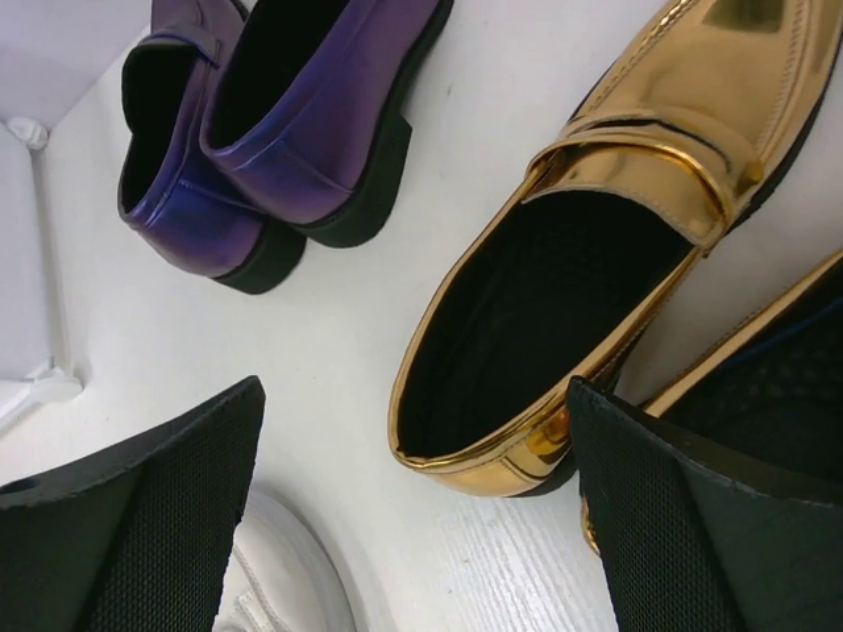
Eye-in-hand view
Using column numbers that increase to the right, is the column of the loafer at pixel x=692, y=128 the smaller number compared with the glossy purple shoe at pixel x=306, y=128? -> no
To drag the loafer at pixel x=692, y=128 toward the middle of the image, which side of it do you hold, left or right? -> left
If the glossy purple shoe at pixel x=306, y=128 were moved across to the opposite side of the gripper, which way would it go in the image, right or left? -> right
